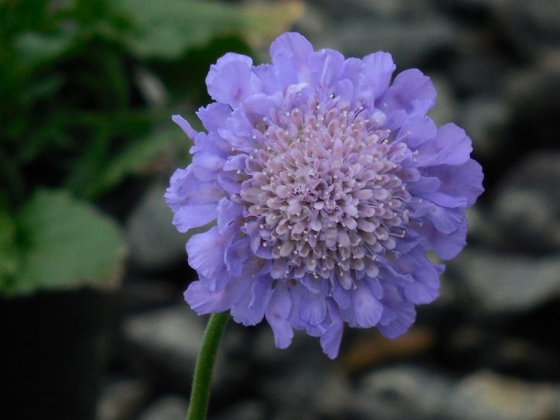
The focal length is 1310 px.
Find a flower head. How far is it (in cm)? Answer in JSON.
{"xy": [322, 193], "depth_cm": 19.5}
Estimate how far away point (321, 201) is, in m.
0.195
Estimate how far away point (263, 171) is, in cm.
19.4
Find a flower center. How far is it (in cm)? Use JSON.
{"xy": [325, 191], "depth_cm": 19.5}
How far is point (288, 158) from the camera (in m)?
0.195
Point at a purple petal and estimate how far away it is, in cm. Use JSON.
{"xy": [280, 316], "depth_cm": 19.6}
